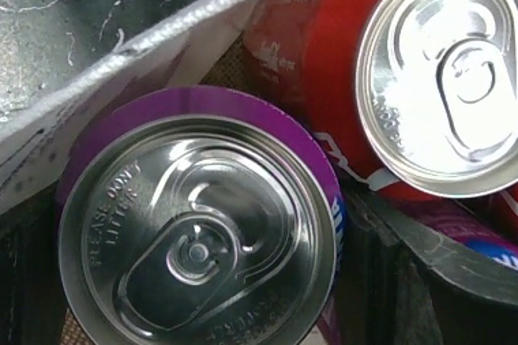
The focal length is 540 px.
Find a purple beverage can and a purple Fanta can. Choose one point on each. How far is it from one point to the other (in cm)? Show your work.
Purple beverage can: pixel (201, 199), depth ≈ 10.1 cm
Purple Fanta can: pixel (443, 216), depth ≈ 13.8 cm
Difference across the image ≈ 6.1 cm
Depth difference = 13.8 - 10.1 = 3.7 cm
Distance = √(difference across the image² + depth difference²) = √(6.1² + 3.7²) = 7.1 cm
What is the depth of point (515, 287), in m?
0.070
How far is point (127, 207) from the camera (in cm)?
10.0
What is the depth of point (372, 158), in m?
0.119
